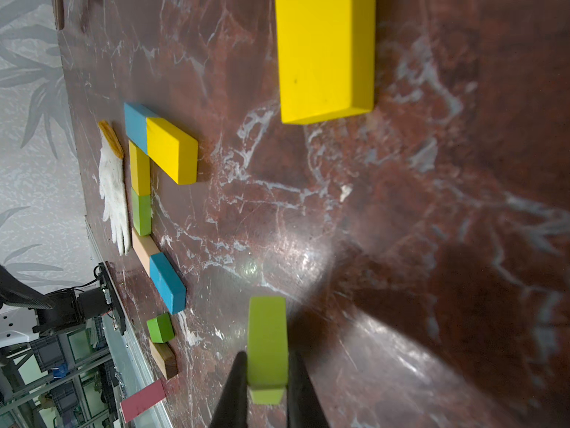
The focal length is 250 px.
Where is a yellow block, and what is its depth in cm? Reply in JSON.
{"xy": [324, 28], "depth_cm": 7.7}
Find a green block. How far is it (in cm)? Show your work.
Location: (268, 350)
Edge pixels: (247, 350), (287, 350)
Size in pixels = 287 - 247 = 40 px
Real size ~ 1.5 cm
Depth = focal length * real size / size in pixels = 250 * 1.5 / 40 = 9.4 cm
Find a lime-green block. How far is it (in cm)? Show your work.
Location: (140, 201)
Edge pixels: (141, 195), (143, 235)
Size in pixels = sqrt((143 - 141)**2 + (235 - 195)**2) = 40 px
Real size ~ 4.6 cm
Depth = focal length * real size / size in pixels = 250 * 4.6 / 40 = 28.8 cm
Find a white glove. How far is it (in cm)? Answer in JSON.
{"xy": [111, 186], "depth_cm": 37.3}
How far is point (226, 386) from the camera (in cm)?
7.6
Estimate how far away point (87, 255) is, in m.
0.875
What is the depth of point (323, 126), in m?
0.100
